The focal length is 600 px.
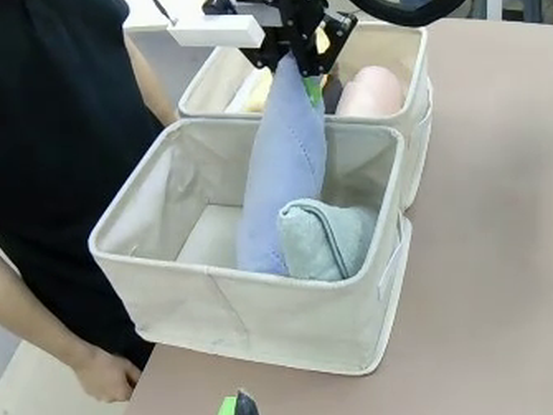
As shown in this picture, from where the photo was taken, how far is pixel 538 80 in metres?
0.857

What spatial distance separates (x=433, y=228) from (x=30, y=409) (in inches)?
57.50

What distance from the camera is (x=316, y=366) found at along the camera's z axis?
57.5 cm

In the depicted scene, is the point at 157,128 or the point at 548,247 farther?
the point at 157,128

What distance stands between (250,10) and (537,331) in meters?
0.415

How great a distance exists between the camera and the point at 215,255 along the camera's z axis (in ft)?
2.346

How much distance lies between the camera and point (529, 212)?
26.43 inches

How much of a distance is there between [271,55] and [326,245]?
0.192m

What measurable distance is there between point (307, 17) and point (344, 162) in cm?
20.0

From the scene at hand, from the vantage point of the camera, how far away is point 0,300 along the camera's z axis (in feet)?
2.297

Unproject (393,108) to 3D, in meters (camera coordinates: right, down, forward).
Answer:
(0.151, -0.130, 0.763)

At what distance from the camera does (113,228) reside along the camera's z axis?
607 mm

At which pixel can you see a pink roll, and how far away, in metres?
(372,93), 0.765 metres

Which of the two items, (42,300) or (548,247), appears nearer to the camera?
(548,247)

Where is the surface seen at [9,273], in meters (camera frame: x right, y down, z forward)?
(-0.348, 0.081, 0.718)

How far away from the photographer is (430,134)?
31.74 inches

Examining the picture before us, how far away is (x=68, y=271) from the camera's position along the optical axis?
77.3cm

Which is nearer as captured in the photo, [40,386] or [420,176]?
[420,176]
